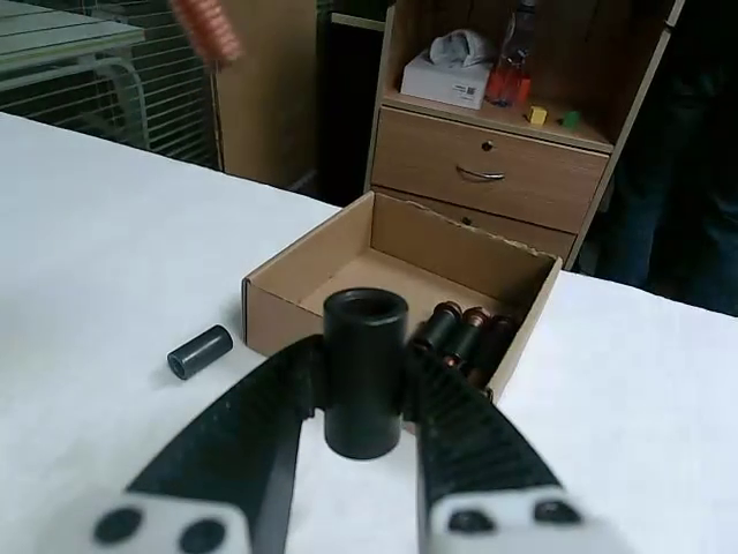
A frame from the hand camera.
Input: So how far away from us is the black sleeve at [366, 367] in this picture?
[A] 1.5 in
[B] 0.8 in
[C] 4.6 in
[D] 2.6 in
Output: [C]
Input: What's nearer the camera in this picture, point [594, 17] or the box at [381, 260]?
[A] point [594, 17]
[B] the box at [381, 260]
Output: [B]
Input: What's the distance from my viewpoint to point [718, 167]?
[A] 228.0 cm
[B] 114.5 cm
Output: [B]
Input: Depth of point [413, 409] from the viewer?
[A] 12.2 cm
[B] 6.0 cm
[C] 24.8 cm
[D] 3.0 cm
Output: [A]
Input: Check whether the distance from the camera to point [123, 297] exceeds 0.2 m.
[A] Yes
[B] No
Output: [A]
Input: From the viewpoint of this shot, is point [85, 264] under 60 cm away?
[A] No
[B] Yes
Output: [B]
